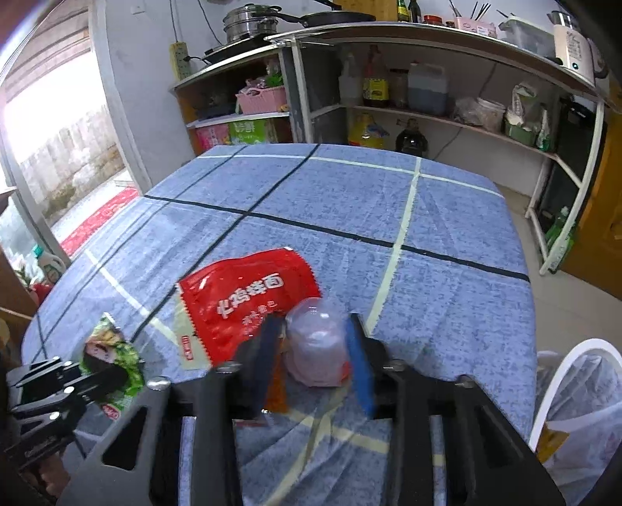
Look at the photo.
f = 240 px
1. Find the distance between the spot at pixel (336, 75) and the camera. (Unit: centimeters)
I'd estimate 81.4 cm.
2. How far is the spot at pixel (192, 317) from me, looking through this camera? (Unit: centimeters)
It's about 14.6 cm away.
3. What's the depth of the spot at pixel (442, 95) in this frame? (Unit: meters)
The camera is 0.639 m from the spot at pixel (442, 95).
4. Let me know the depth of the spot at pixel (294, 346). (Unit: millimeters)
I'd estimate 123 mm.
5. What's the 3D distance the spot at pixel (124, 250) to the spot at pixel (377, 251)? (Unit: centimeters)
31.4 cm
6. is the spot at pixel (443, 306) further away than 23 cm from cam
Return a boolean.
false
